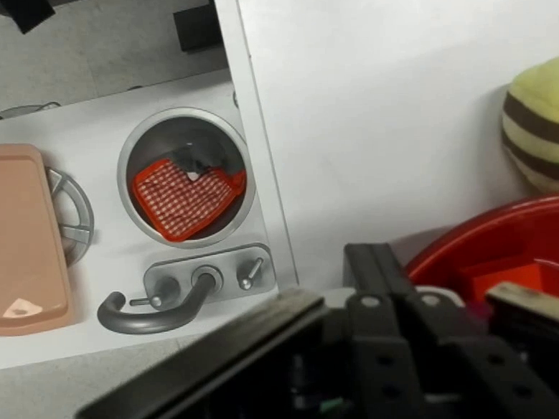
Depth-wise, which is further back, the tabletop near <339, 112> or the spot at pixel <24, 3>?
spot at pixel <24, 3>
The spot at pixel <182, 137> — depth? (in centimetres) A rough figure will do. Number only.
62
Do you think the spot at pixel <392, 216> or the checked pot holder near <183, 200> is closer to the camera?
spot at pixel <392, 216>
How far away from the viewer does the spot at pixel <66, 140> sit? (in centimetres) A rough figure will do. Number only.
61
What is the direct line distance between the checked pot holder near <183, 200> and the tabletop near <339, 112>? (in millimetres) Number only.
430
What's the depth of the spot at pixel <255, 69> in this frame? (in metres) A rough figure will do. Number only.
0.22
